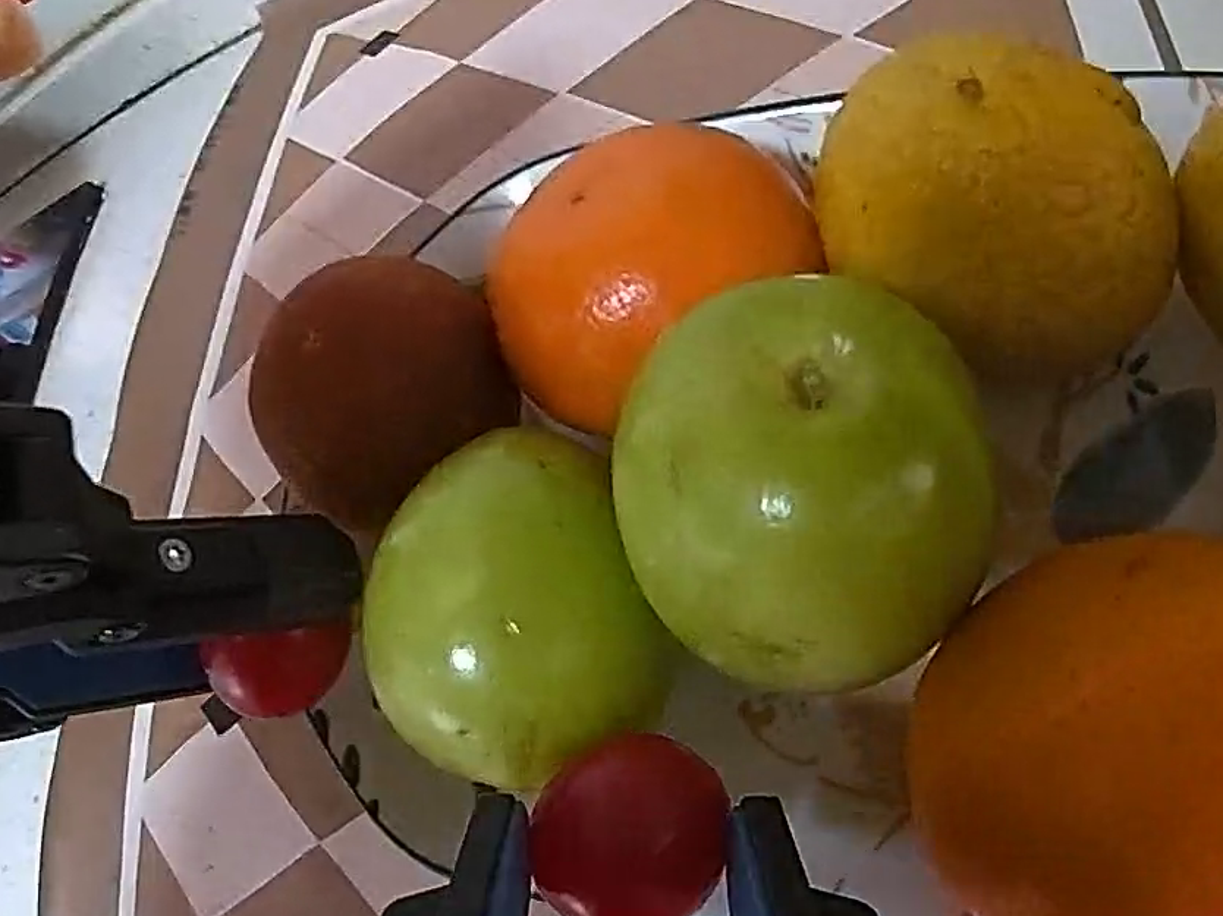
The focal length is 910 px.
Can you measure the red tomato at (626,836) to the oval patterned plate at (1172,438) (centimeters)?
Around 11.8 cm.
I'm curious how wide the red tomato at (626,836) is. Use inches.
About 1.1 in.
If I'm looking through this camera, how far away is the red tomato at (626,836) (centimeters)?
That's 11.6 cm.
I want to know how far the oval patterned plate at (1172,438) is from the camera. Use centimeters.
I'd estimate 14.1 cm.
